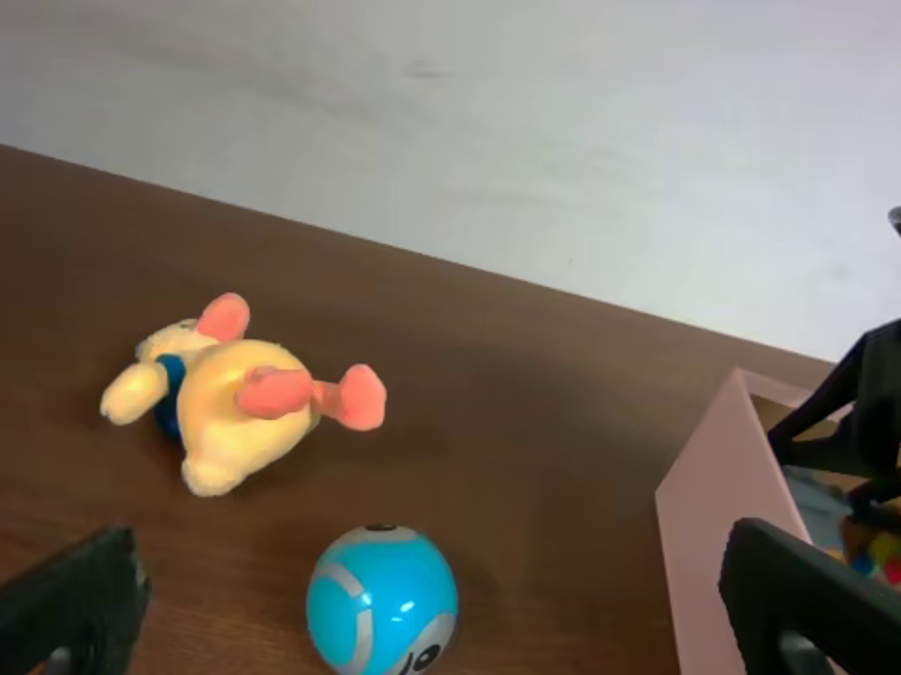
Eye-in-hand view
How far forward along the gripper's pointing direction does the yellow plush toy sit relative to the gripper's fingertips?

about 14.9 centimetres

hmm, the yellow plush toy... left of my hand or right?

left

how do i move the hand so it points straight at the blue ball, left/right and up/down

left by 2.0 centimetres, down by 10.2 centimetres

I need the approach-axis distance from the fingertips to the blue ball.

about 8.4 centimetres

